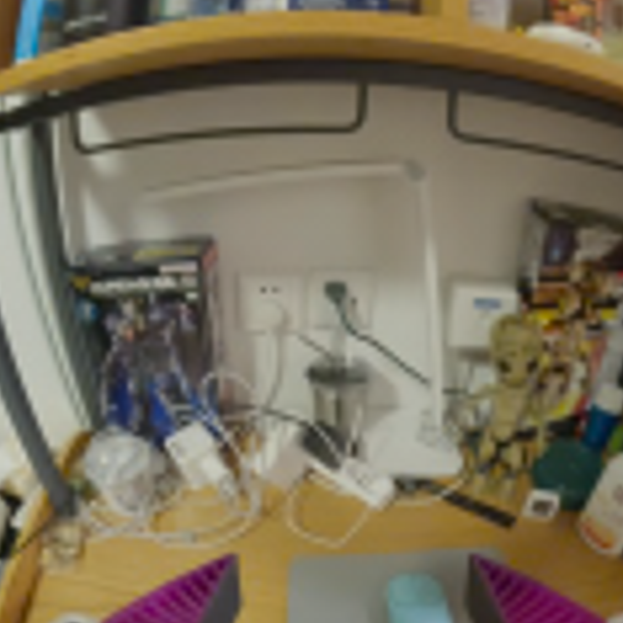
Input: What distance separates the point at (481, 513) from the point at (465, 178)?
A: 11.0 inches B: 17.4 inches
Output: B
Input: What distance separates the point at (77, 274) from the point at (497, 162)?
A: 22.0 inches B: 43.3 inches
Output: A
Input: What distance separates the point at (561, 231) from the point at (551, 125)?
A: 5.9 inches B: 3.4 inches C: 1.9 inches D: 10.4 inches
Output: A
Input: Tell me how far into the scene the point at (465, 178) sits, measured from the camera.
A: 33.9 inches B: 22.3 inches C: 51.4 inches D: 78.1 inches
Output: B
Input: what is distance of the point at (497, 162) to the camera
A: 6.9 inches B: 21.9 inches C: 14.9 inches D: 10.1 inches
Output: B
Input: How far is the point at (481, 513) from where the picture was taken?
A: 39.5 inches B: 21.4 inches
Output: B
Input: Tell me the distance from the camera to the point at (561, 231).
A: 36.3 inches B: 11.4 inches C: 20.3 inches
Output: C
